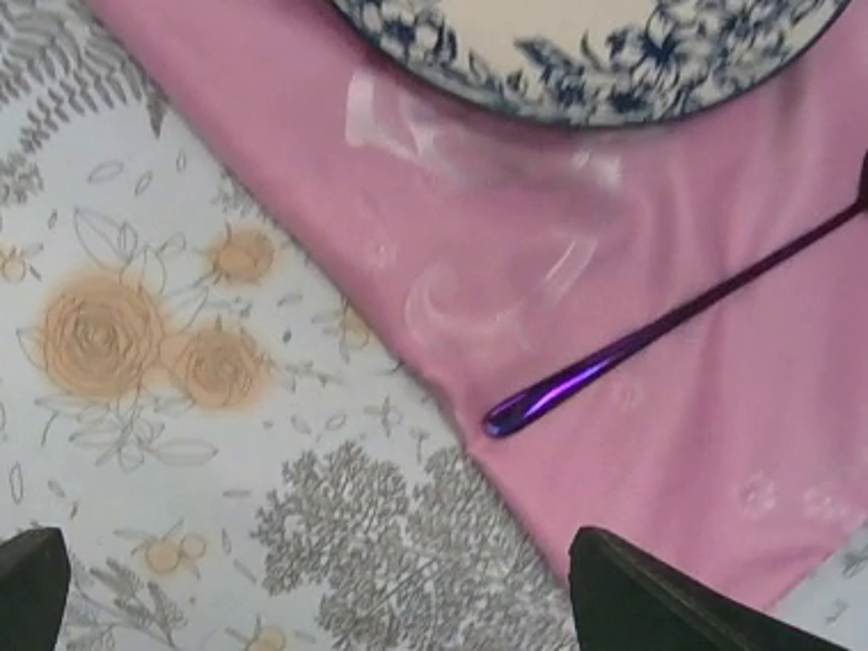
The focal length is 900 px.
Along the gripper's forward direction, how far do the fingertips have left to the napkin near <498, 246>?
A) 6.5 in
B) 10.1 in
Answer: A
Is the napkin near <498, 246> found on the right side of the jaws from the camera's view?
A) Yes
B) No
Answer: A
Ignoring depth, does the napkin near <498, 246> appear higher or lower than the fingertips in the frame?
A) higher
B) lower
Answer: A
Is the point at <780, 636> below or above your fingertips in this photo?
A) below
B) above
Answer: A
